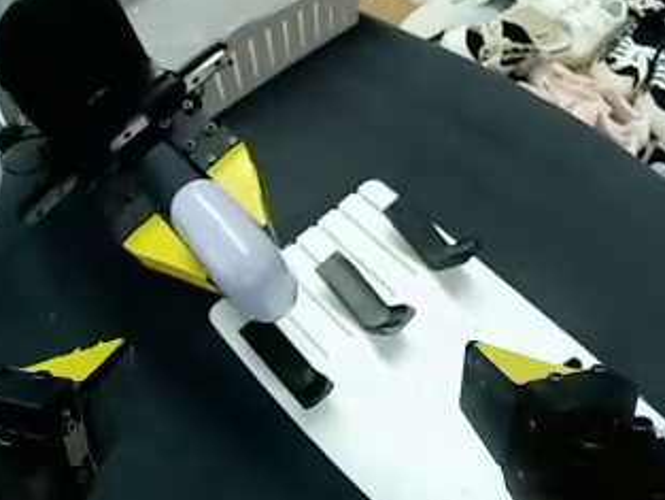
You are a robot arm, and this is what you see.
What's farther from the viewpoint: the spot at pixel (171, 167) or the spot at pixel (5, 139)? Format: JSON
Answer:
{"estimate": "spot at pixel (5, 139)"}
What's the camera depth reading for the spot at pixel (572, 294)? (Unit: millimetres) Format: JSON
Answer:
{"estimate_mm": 289}
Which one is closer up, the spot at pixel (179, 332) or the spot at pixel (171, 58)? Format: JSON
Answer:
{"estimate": "spot at pixel (179, 332)"}
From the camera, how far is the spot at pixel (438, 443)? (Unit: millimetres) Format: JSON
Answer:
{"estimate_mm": 245}
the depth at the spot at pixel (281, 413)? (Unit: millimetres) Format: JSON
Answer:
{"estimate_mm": 268}
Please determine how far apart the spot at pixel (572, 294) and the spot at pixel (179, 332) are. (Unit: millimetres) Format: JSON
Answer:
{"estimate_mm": 278}
